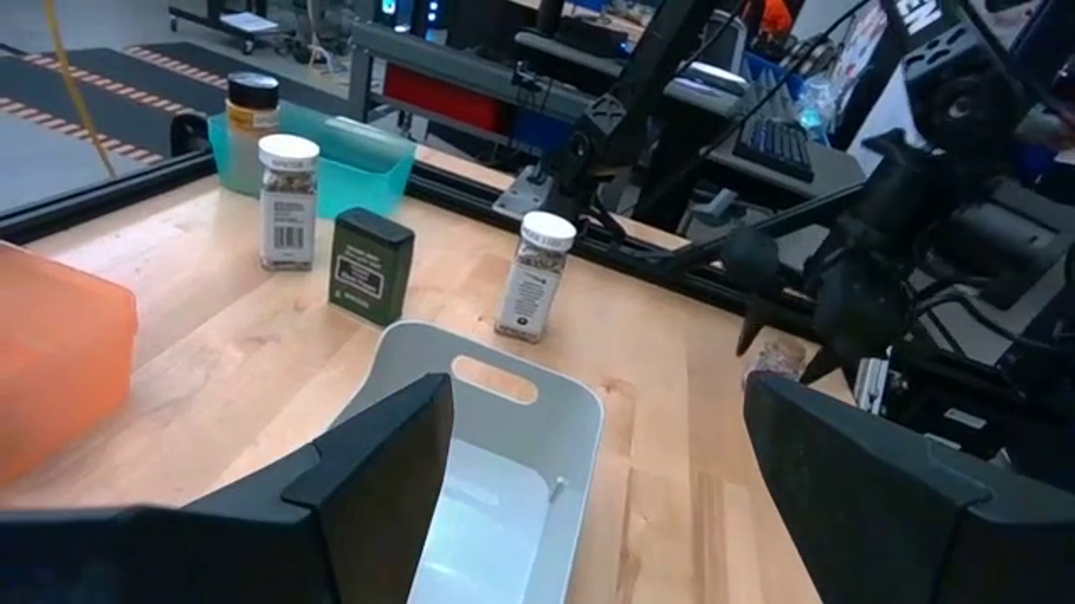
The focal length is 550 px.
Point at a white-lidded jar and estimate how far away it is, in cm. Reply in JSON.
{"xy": [546, 234], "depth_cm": 43.4}
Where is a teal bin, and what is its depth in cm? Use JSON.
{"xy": [375, 150], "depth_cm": 63.7}
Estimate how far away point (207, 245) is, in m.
0.47
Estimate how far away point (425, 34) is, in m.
2.37
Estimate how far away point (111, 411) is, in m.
0.32
